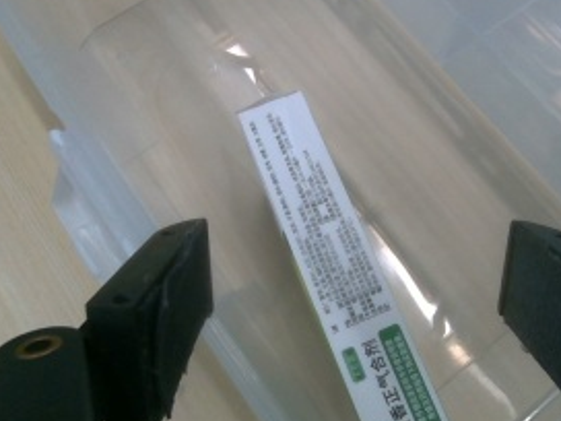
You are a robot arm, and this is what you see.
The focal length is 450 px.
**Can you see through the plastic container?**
Yes, it is see-through.

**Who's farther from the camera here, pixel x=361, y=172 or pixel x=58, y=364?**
Pixel x=361, y=172

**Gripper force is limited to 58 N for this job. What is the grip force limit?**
58 N

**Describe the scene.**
A long white carton with printed Chinese text and green panels lies in a clear plastic container on a light wood-look surface. Two dark gripper fingers reach in from the left and right edges.

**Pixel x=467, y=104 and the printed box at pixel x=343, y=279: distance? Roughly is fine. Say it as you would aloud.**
One hundred seventy-eight millimetres

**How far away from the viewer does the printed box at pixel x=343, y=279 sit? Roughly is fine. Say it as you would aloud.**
One hundred fifty-seven millimetres

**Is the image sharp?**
No, it is somewhat soft and grainy, with bright glare on the plastic.

